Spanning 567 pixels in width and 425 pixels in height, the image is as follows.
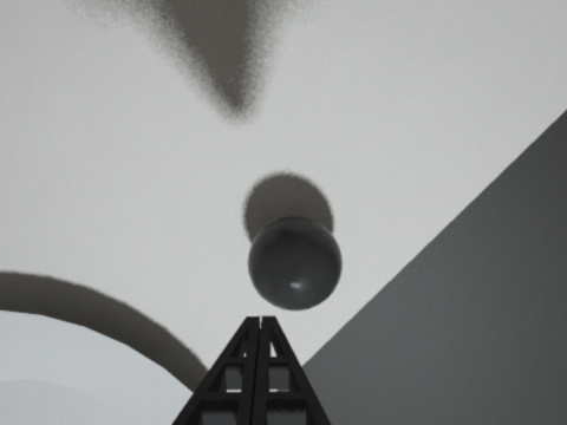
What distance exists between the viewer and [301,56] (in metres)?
0.233

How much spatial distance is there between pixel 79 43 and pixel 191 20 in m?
0.052

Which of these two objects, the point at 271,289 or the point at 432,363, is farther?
the point at 432,363

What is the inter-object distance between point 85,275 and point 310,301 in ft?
0.404

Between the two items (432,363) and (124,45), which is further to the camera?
(432,363)

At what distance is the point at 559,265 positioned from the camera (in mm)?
262

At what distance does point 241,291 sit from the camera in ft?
0.894

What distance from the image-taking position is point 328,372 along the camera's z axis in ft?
0.949

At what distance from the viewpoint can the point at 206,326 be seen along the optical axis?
11.05 inches

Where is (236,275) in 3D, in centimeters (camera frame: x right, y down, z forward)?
(-2.4, 3.2, 27.0)

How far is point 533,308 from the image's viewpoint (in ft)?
0.888

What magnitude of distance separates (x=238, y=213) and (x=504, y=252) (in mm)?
130

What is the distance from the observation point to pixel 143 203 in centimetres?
25.9

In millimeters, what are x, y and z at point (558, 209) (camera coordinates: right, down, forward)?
(128, -1, 253)

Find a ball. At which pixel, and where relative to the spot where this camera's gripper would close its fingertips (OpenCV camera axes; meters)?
[294,263], offset (0.012, -0.015, 0.050)

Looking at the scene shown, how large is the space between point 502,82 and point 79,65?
18.7cm

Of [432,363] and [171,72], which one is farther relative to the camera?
[432,363]

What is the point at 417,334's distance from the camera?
0.279 metres
